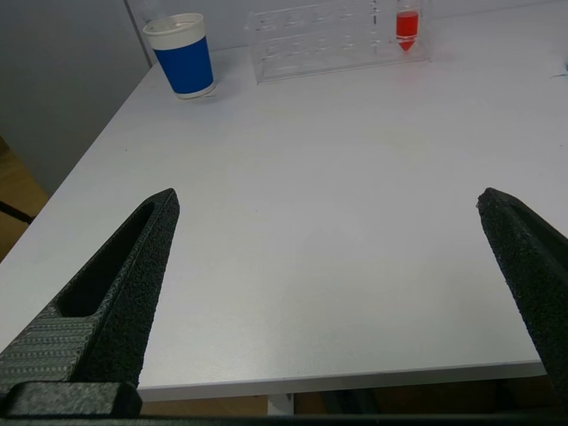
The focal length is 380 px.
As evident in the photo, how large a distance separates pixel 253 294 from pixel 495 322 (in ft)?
0.499

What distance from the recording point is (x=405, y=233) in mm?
281

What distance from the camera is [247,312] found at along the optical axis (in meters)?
0.254

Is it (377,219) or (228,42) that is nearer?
(377,219)

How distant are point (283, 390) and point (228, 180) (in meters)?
0.206

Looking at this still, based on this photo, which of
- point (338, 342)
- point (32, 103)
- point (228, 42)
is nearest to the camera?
point (338, 342)

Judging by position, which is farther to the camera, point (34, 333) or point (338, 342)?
point (338, 342)

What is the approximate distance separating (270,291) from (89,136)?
79.6cm

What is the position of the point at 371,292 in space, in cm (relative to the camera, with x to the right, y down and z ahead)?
(5.8, 5.2, 24.9)

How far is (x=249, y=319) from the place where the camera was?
0.821 ft

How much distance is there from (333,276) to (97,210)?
24.1 centimetres

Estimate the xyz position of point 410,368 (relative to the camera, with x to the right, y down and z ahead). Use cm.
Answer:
(7.0, 8.6, 20.7)

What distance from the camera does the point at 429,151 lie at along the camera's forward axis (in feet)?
1.151

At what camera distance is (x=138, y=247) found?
0.094 meters

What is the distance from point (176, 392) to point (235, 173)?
0.681ft

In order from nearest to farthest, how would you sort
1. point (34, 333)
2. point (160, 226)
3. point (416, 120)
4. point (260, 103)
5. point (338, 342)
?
point (34, 333) → point (160, 226) → point (338, 342) → point (416, 120) → point (260, 103)

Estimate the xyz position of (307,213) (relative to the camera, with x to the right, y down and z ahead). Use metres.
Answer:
(0.020, 0.001, 0.316)

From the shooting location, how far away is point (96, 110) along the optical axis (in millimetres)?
835

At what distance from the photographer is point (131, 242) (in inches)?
3.80

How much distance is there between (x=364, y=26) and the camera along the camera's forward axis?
0.573 metres

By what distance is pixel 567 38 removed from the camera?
1.601 ft

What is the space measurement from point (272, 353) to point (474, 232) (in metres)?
0.166

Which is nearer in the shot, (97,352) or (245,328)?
(97,352)
